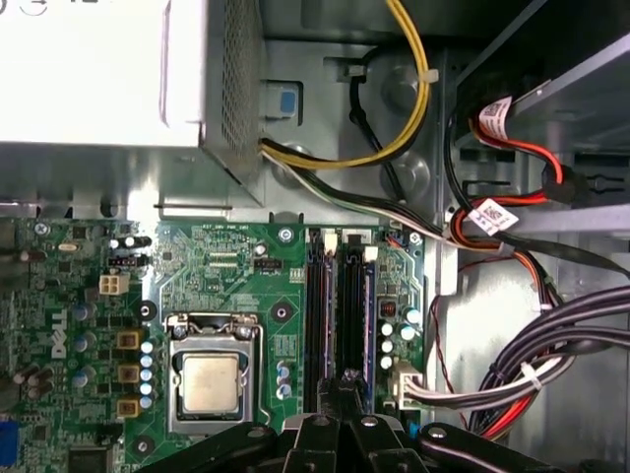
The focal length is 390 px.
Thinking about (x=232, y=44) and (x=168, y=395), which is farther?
(x=168, y=395)

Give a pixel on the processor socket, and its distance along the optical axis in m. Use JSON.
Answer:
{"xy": [212, 378], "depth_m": 0.210}

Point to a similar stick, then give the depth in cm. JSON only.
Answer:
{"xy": [329, 315], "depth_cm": 21.2}

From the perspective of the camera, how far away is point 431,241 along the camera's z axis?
0.760 ft

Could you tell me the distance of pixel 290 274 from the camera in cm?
21.8

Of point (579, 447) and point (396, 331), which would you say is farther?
point (579, 447)

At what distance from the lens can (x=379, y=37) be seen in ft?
0.734

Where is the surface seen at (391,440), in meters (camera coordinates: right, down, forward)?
(0.019, 0.049, 0.095)

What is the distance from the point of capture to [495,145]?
167 mm

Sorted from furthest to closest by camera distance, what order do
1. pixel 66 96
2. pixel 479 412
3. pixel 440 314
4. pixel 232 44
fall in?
pixel 440 314
pixel 479 412
pixel 232 44
pixel 66 96

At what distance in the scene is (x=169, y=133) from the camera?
7.5 centimetres

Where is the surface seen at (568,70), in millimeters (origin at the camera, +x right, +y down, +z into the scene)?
(89, -60, 134)

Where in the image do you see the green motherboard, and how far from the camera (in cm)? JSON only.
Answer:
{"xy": [236, 267], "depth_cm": 21.7}

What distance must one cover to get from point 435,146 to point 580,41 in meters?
0.105

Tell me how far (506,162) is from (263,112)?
14.5cm

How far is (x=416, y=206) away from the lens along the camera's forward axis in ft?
0.762

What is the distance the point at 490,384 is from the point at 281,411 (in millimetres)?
111

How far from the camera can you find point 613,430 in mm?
247

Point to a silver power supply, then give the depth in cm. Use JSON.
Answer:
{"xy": [108, 79], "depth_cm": 7.4}

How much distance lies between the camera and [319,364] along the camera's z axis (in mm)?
212

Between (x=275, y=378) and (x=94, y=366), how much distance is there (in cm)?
10.0
